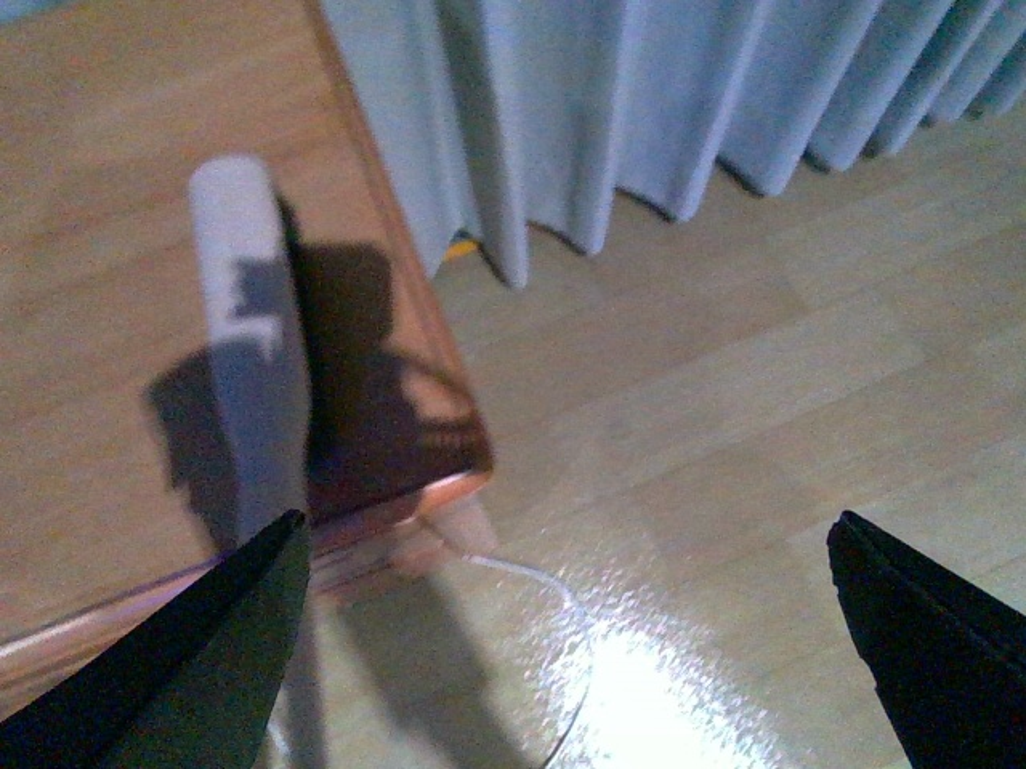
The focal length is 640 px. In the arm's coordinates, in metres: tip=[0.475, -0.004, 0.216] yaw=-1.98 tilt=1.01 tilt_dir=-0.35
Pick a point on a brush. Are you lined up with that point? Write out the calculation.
Brush: pixel (247, 354)
Where the gripper would land if lowered vertically: (569, 698)
Gap right in the picture: about -0.130 m
Gap up in the picture: about 0.108 m
Picture right, in the arm's axes = (cos(yaw), sin(yaw)) = (cos(-1.98), sin(-1.98)) = (-0.398, -0.917)
Picture up, in the arm's axes = (-sin(yaw), cos(yaw)) = (0.917, -0.398)
Move = gap right * picture right + gap up * picture up = -0.130 * (-0.398, -0.917) + 0.108 * (0.917, -0.398) = (0.151, 0.076) m
Target = tip + move = (0.475, -0.004) + (0.151, 0.076) = (0.626, 0.072) m
Length of the move = sqrt(0.151^2 + 0.076^2) = 0.169 m
Lined up (within 0.02 m)? 0.169 >= 0.02, so no
